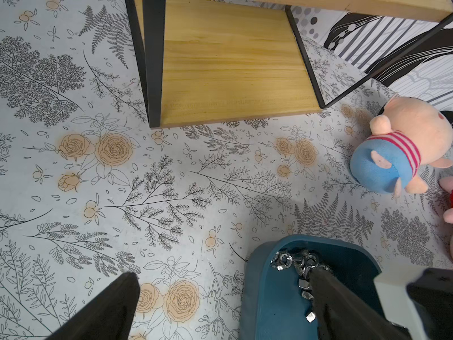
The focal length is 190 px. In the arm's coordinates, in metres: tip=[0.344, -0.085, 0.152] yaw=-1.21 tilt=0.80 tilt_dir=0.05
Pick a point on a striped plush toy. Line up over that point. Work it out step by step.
Striped plush toy: pixel (408, 142)
Where the gripper would land: (183, 250)
Error right in the picture ~ 0.329 m
Error up in the picture ~ 0.142 m
Picture right, in the arm's axes = (cos(yaw), sin(yaw)) = (cos(-1.21), sin(-1.21)) = (0.353, -0.936)
Picture up, in the arm's axes = (-sin(yaw), cos(yaw)) = (0.936, 0.353)
Move = error right * picture right + error up * picture up = 0.329 * (0.353, -0.936) + 0.142 * (0.936, 0.353) = (0.249, -0.258) m
New position = tip + move = (0.344, -0.085) + (0.249, -0.258) = (0.593, -0.343) m
Distance to move = sqrt(0.249**2 + (-0.258)**2) = 0.359 m
Lined up to begin with (within 0.02 m)? 0.359 >= 0.02, so no
